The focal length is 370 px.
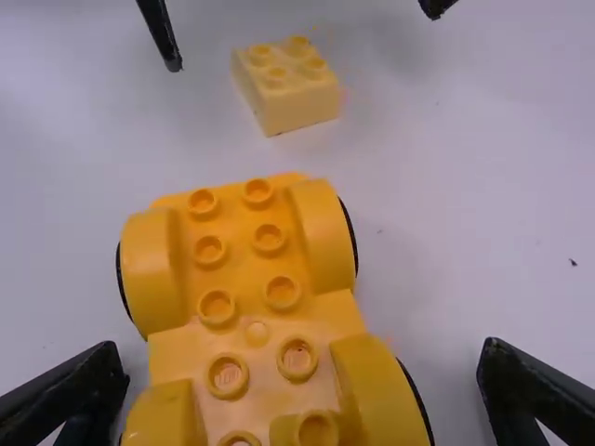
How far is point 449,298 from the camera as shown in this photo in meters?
0.115

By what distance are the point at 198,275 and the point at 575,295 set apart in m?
0.117

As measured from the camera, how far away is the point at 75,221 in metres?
0.129

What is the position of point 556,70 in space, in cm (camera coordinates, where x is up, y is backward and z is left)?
(7.9, -18.0, -12.9)

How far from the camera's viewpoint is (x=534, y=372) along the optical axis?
73 millimetres

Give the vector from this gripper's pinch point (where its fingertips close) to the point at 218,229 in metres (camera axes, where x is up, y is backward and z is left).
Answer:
(0.034, -0.008, 0.023)

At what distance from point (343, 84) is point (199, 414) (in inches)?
5.92

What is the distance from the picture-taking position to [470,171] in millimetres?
144

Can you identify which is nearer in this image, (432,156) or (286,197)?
(286,197)

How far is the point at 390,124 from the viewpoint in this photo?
6.21 inches

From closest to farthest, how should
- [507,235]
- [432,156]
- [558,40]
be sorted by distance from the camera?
[507,235], [432,156], [558,40]

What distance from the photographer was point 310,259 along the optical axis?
3.64 inches

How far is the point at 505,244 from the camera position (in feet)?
0.411

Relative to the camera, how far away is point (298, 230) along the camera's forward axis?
97mm

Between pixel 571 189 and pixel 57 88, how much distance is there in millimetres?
226

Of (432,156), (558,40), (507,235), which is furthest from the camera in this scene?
(558,40)

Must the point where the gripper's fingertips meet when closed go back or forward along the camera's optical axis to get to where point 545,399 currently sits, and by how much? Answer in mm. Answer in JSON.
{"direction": "back", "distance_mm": 25}

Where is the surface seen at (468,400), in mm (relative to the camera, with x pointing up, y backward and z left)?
(-47, -99, -46)

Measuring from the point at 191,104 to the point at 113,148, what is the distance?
0.039 metres

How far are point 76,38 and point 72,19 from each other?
0.020m

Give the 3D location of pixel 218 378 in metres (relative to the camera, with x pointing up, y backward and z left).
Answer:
(-0.034, -0.082, 0.018)

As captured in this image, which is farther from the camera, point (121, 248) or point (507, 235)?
point (507, 235)

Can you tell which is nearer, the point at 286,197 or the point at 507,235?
the point at 286,197

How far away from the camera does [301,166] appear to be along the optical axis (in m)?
0.144

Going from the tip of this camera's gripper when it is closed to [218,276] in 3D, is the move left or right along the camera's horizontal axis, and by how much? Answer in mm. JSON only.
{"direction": "left", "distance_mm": 22}

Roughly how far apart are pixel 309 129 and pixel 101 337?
109 mm

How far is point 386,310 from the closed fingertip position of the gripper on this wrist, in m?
0.033
